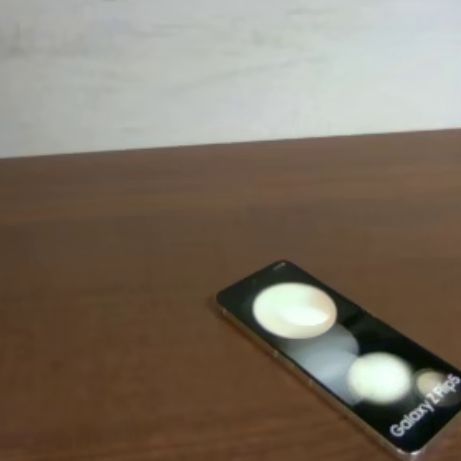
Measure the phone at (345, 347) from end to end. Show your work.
True span: about 16.5 cm
Edge pixels: (254, 274), (445, 427)
Span in the image = sqrt((445 - 254)^2 + (427 - 274)^2) = 245 px
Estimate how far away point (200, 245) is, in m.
0.449
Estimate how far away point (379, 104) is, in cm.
62.9
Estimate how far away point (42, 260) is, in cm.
43.7
